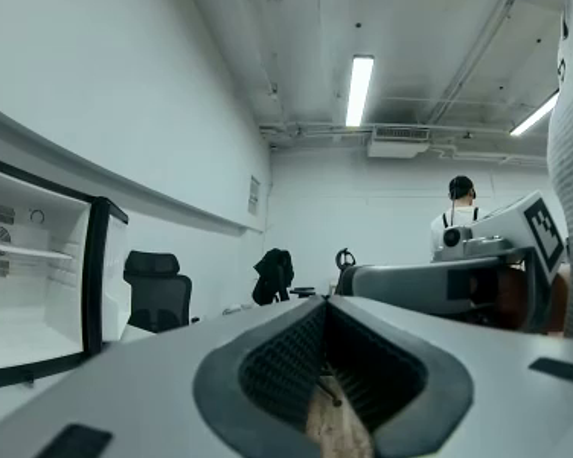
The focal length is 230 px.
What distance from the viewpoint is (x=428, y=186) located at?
12.110 ft

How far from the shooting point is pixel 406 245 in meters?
3.722

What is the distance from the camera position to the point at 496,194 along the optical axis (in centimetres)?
336.6

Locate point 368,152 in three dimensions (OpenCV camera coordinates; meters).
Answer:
(1.492, -1.376, 3.860)

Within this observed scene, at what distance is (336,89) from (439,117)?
1.958 metres

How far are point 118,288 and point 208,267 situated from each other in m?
1.887

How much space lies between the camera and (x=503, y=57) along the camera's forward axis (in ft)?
5.241

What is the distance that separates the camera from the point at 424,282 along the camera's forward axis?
0.124 metres

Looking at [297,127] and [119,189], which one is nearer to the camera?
[119,189]

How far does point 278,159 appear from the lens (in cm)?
435.3

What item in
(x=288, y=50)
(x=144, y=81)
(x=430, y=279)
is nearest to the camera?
(x=430, y=279)

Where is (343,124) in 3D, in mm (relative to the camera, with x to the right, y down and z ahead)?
(926, -1723, 3418)

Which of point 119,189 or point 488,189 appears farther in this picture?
point 488,189

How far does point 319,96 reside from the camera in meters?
2.958

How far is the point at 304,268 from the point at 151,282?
287.7 cm

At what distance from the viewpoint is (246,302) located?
3.761 meters

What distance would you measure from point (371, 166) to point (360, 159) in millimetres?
253

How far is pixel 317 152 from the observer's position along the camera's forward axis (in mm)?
4205

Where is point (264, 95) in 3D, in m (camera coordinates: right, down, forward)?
(-0.349, -1.810, 2.796)

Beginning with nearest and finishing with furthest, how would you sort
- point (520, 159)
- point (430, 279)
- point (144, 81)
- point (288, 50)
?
point (430, 279), point (144, 81), point (288, 50), point (520, 159)

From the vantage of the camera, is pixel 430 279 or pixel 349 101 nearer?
pixel 430 279

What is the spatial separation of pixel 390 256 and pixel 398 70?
9.771 ft

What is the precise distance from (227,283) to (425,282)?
323.6cm
